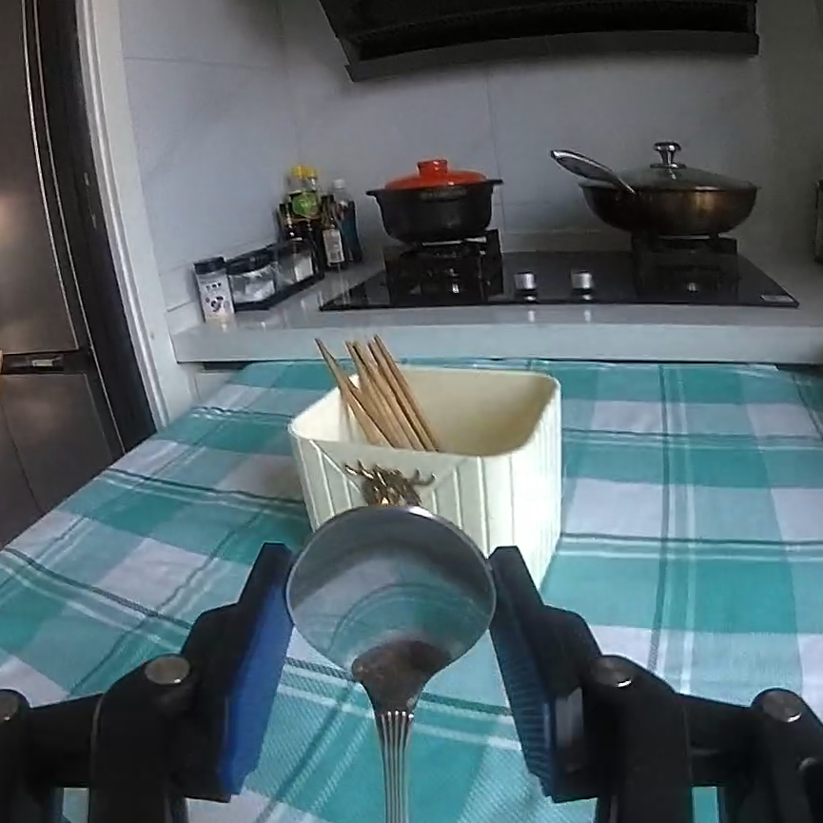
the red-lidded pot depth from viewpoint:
966 mm
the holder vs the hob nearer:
the holder
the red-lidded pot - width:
205 mm
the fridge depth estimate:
896 mm
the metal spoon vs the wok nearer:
the metal spoon
